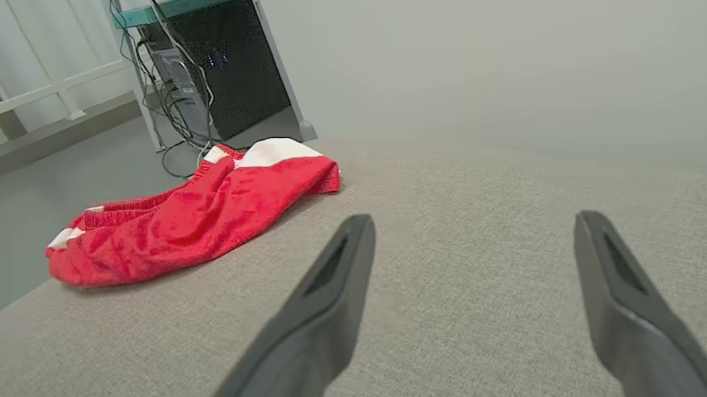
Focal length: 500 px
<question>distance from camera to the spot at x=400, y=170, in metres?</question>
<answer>About 0.507 m</answer>
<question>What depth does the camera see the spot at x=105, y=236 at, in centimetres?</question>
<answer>About 45.9 cm</answer>
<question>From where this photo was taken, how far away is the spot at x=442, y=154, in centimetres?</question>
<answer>About 52.2 cm</answer>
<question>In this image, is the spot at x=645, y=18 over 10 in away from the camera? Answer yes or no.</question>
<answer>Yes</answer>
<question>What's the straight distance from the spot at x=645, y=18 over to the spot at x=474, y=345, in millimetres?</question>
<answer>About 514 mm</answer>
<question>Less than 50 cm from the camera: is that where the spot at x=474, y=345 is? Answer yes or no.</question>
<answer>Yes</answer>
